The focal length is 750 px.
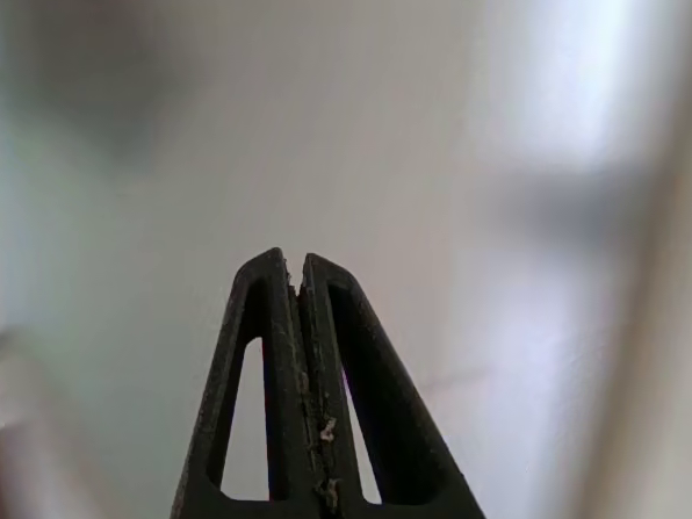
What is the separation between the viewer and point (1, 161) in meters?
0.60

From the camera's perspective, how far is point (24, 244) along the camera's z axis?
61.3cm

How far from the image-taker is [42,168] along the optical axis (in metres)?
0.55

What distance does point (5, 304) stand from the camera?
67.1 cm

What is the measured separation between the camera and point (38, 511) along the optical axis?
2.554 feet

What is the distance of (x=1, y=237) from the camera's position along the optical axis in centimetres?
63.6
